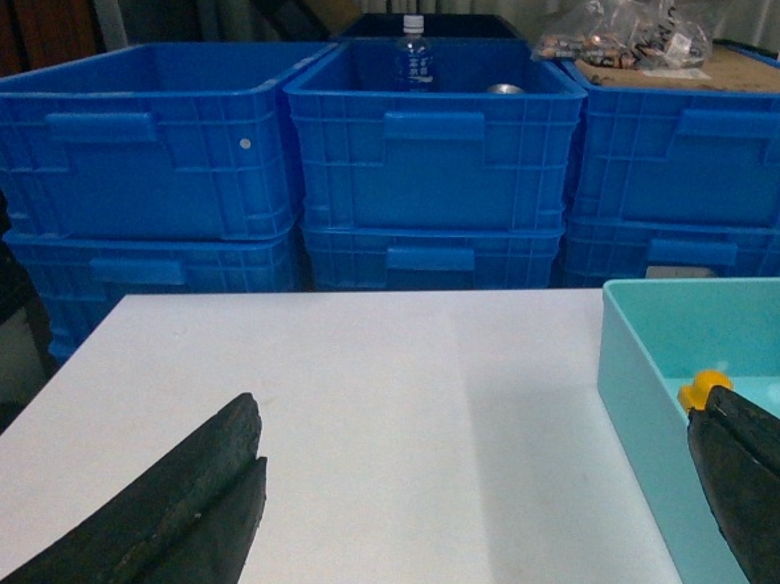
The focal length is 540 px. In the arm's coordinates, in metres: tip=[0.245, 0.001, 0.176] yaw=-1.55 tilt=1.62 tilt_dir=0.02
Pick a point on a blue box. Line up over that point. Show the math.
Blue box: pixel (636, 360)
Where the gripper would land: below the picture
Error right in the picture ≈ 0.127 m
Error up in the picture ≈ 0.216 m
Picture right, in the arm's axes = (cos(yaw), sin(yaw)) = (cos(-1.55), sin(-1.55)) = (0.021, -1.000)
Picture up, in the arm's axes = (-sin(yaw), cos(yaw)) = (1.000, 0.021)
Move = error right × picture right + error up × picture up = 0.127 × (0.021, -1.000) + 0.216 × (1.000, 0.021) = (0.219, -0.122) m
New position = tip + move = (0.245, 0.001) + (0.219, -0.122) = (0.464, -0.121) m
Length of the move = √(0.219² + (-0.122)²) = 0.251 m
Lined up to begin with (within 0.02 m)? 0.251 ≥ 0.02, so no
